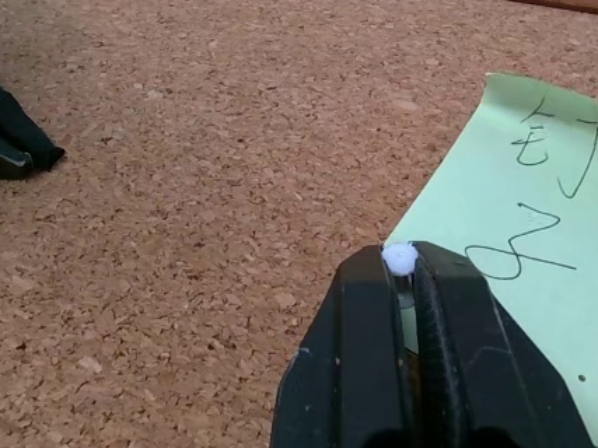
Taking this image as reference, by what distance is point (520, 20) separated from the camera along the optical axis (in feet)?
0.538

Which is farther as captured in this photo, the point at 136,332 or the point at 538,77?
the point at 538,77

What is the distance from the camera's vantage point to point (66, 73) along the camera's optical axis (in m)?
0.159

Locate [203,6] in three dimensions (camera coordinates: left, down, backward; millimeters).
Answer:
(31, -71, -180)

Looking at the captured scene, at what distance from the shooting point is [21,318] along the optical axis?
0.107 metres

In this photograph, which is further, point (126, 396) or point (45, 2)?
point (45, 2)

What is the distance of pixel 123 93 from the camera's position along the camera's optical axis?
15.1 centimetres

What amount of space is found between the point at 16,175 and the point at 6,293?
3.2cm

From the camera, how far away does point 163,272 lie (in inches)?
4.39

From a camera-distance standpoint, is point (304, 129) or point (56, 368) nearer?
point (56, 368)

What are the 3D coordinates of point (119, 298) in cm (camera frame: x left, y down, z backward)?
(3.4, 1.4, -10.8)

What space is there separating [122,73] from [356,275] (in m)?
0.105

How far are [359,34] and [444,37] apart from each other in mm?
26

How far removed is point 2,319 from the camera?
0.352 feet

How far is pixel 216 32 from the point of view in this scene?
16.8 cm

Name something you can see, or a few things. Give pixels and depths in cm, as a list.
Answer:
- note [572,242]: 10.8 cm
- white-headed pushpin [398,258]: 9.6 cm

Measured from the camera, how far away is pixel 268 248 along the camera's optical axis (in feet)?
0.373
